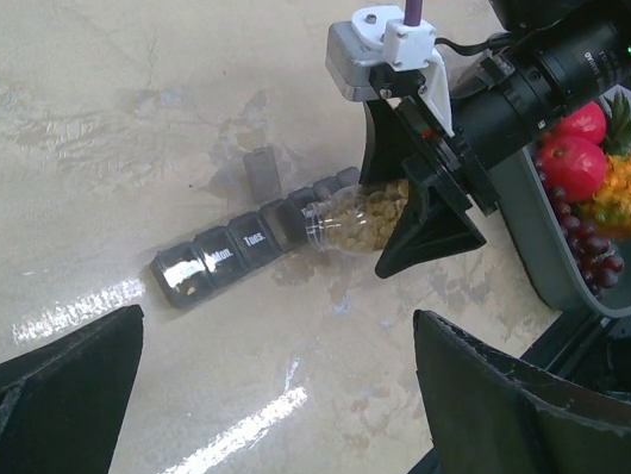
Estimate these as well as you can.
Let me check the distance from the spot at pixel x=439, y=359 to the bottle located at x=360, y=218. Report lengths in mm. Roughly is fine. 209 millimetres
Say the depth of the bottle located at x=360, y=218. Report lengths in mm. Roughly is fine. 326 millimetres
How far off is the spot at pixel x=572, y=436 from whoever took this picture in mm? Roughly is fine. 64 millimetres
how far the spot at pixel x=600, y=66 from the spot at pixel x=605, y=73
Report lengths in mm. Roughly is fine. 6 millimetres
Could you estimate how much farther the spot at pixel x=311, y=292 is from the camera than the spot at pixel x=600, y=66 in mm? Roughly is fine. 112 millimetres
Estimate how far from the lens the spot at pixel x=605, y=73 is. Report lengths in mm. Roughly is fine. 259 millimetres
